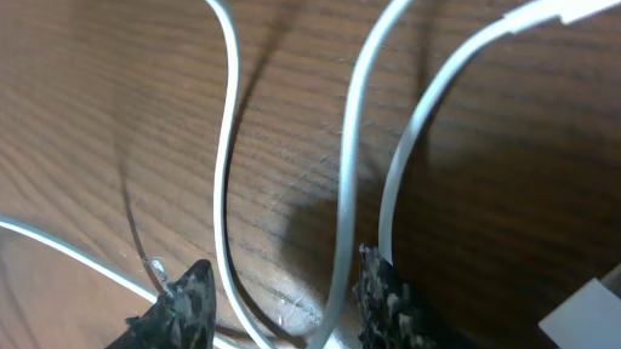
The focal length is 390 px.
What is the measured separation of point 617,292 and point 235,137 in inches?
3.75

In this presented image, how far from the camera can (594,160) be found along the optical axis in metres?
0.08

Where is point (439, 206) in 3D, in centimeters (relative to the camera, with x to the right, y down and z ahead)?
(2.9, 0.7, 9.2)

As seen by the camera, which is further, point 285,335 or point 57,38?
point 57,38

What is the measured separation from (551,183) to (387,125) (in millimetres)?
35

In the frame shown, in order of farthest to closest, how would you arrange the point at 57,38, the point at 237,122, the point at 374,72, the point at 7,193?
the point at 7,193 > the point at 57,38 > the point at 237,122 > the point at 374,72

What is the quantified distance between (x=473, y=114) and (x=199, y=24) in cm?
8.8

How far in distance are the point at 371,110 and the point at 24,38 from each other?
18.6 cm

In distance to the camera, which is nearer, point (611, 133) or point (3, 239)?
point (611, 133)

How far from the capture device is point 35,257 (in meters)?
0.18

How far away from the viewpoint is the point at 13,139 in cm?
19.0

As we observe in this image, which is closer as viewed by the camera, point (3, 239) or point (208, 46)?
point (208, 46)

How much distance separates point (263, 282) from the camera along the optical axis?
11.6 cm

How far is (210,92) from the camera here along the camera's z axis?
123 mm

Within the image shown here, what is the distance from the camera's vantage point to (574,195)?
80 mm

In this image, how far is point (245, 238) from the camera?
11.9 centimetres

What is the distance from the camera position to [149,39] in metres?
0.14

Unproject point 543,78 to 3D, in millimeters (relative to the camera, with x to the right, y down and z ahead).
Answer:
(46, -19, 81)

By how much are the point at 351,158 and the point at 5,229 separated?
202mm

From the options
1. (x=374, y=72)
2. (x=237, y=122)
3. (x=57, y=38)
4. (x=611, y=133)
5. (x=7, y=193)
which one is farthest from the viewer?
(x=7, y=193)

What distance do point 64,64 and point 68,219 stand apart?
2.73 inches

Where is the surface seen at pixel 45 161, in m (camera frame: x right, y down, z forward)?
(-0.125, -0.006, 0.175)

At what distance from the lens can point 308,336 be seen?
0.11 meters
